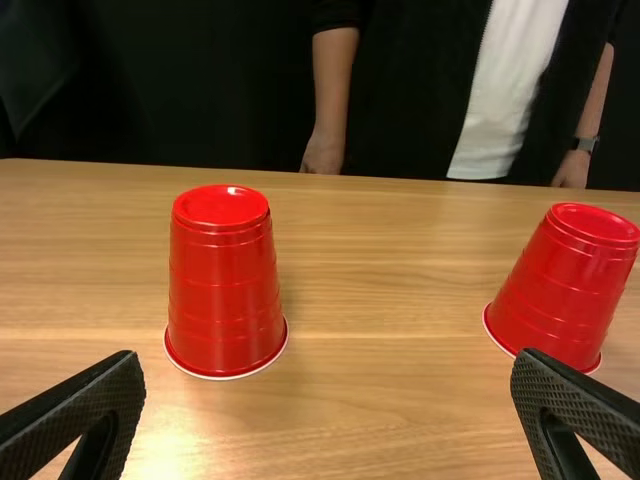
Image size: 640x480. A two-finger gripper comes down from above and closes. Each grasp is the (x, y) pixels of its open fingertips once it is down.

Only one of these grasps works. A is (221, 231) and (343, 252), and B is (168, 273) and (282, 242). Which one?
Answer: B

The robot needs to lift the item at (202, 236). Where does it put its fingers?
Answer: [[152, 255], [288, 248]]

